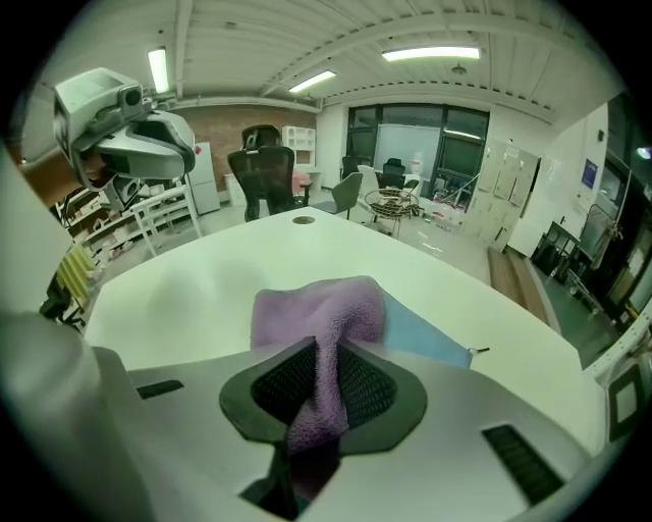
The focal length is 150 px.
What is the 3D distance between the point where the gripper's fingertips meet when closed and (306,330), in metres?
0.009

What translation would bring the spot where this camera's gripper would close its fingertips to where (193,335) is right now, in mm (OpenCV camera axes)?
(-135, 25, 16)

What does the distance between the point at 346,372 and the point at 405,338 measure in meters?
0.080

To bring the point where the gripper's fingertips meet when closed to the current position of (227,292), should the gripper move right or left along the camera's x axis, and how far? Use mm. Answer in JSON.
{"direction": "left", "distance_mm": 121}

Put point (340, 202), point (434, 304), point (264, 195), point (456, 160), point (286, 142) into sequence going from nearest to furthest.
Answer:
point (434, 304) < point (264, 195) < point (340, 202) < point (456, 160) < point (286, 142)

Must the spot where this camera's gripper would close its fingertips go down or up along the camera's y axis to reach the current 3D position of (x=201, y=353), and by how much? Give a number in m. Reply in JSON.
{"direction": "down", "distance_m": 0.034}

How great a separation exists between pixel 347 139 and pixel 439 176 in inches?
109.06

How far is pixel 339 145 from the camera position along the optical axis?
12.263 feet

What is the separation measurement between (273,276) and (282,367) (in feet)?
0.488

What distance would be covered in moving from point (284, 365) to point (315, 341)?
3.1cm

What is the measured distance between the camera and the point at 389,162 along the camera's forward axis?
3.047 metres

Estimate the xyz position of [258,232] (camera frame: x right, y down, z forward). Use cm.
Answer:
(-14.9, -6.4, 31.4)

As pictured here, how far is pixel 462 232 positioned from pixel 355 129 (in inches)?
152.68

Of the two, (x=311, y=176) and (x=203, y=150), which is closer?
(x=203, y=150)

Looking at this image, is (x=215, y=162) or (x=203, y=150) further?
(x=215, y=162)

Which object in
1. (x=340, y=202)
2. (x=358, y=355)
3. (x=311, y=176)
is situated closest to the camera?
(x=358, y=355)

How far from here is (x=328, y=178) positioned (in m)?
4.448

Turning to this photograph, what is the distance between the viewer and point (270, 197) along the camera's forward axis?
108.3 centimetres

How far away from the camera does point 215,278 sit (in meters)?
0.195

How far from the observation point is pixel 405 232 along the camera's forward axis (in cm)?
230.9

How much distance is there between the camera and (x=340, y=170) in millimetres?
3920

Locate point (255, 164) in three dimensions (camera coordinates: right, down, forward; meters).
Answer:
(-0.492, -0.669, 0.894)

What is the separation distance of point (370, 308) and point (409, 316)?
6.0 centimetres

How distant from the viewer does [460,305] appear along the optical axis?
0.535 ft

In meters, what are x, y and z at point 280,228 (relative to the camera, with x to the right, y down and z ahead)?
(-0.103, -0.074, 0.330)

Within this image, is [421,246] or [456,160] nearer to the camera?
[421,246]

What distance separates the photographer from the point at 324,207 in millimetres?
1676
